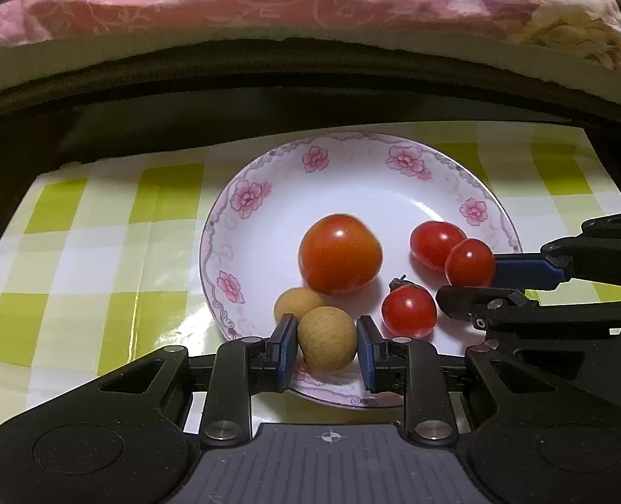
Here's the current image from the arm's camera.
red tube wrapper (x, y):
not in frame
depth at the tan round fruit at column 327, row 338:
13.8 centimetres
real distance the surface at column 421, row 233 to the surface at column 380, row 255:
3.2 centimetres
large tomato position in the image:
column 340, row 252
